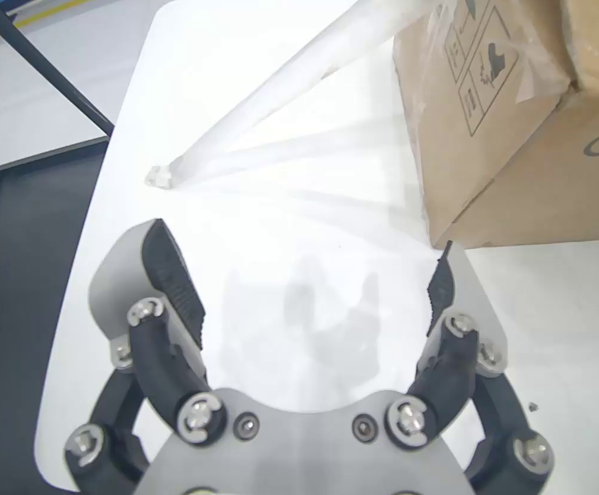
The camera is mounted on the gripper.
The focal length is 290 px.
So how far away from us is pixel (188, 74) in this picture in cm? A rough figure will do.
approx. 34 cm

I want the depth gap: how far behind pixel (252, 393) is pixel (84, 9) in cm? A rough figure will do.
approx. 135 cm

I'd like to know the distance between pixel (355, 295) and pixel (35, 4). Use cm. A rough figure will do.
approx. 293 cm

